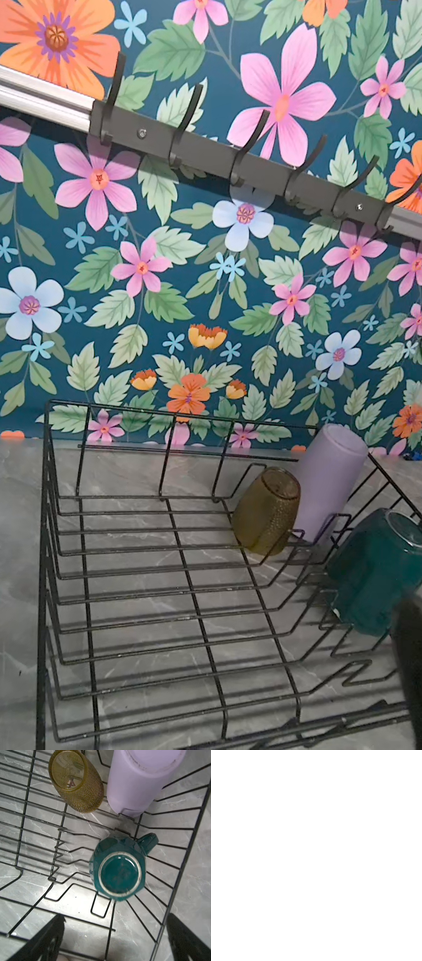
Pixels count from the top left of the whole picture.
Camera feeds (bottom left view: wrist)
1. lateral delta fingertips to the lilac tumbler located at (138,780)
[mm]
right by 24 mm
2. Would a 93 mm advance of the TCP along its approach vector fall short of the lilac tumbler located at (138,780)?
nope
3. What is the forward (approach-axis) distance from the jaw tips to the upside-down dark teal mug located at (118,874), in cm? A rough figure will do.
4 cm
